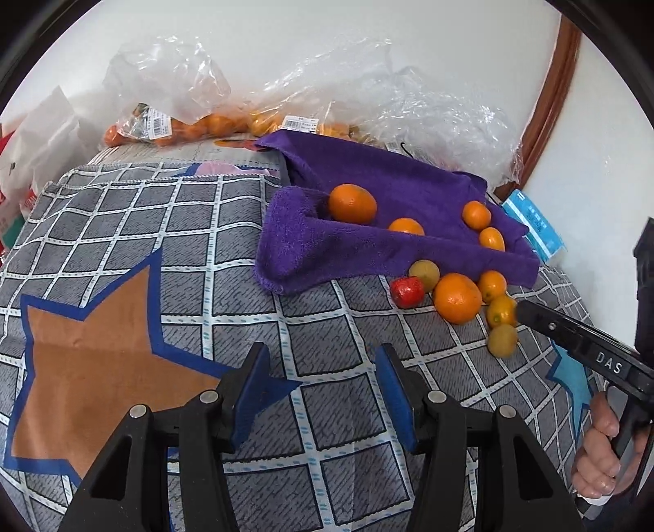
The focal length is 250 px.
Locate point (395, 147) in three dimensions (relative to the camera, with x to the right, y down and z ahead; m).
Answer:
(0.117, -0.219, 0.347)

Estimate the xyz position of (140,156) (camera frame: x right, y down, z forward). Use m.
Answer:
(-0.230, -0.161, 0.225)

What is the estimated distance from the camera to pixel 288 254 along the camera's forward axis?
145mm

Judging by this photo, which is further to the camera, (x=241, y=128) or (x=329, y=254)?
(x=241, y=128)

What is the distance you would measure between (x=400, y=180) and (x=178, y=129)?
318mm

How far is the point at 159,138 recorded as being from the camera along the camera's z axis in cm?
24.0

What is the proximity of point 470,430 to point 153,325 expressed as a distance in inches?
5.84

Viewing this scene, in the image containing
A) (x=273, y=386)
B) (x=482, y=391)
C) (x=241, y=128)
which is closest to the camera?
(x=273, y=386)

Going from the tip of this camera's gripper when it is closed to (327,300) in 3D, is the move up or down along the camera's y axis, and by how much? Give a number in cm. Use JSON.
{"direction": "up", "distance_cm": 2.5}

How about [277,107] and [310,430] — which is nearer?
[310,430]

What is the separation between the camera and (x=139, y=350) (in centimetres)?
10.0

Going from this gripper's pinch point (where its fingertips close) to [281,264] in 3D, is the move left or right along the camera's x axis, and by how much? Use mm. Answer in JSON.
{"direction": "left", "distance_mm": 24}

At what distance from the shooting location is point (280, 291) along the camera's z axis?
142 mm

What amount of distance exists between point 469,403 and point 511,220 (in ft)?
0.983

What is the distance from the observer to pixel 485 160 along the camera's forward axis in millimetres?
434

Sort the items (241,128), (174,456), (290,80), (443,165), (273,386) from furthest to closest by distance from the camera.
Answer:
(443,165), (241,128), (290,80), (273,386), (174,456)

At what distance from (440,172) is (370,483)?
411mm

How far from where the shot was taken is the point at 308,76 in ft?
0.944

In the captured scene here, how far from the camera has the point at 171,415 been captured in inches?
2.58

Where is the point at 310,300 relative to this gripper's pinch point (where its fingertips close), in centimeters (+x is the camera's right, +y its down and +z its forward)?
(-0.7, -2.5, 2.3)

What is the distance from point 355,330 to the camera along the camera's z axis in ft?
0.473

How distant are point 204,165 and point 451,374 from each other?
299mm

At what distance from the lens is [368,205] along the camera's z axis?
0.643 ft

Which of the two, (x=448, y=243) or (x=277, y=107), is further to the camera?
(x=277, y=107)

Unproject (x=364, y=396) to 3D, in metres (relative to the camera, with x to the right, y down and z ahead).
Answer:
(0.021, 0.057, 0.117)

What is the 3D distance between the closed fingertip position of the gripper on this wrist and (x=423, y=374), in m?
0.064

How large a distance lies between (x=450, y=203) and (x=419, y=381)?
32.8 centimetres
